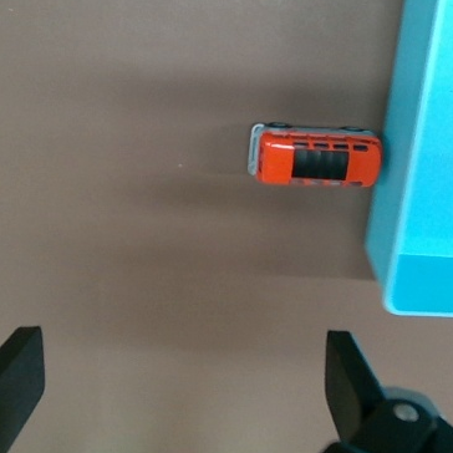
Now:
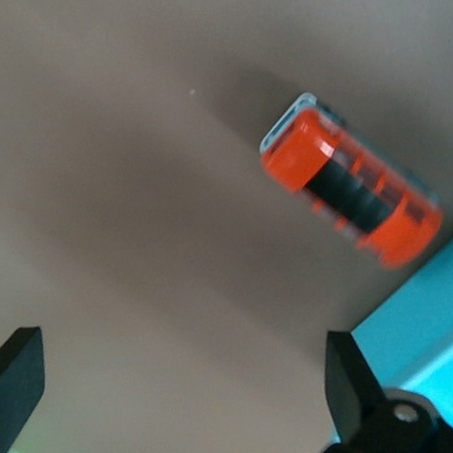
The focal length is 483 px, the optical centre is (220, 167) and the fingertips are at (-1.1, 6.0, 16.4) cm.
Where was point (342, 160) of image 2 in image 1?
[300, 146]
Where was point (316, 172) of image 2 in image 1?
[292, 163]
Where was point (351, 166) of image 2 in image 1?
[308, 145]
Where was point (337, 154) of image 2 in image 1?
[296, 144]
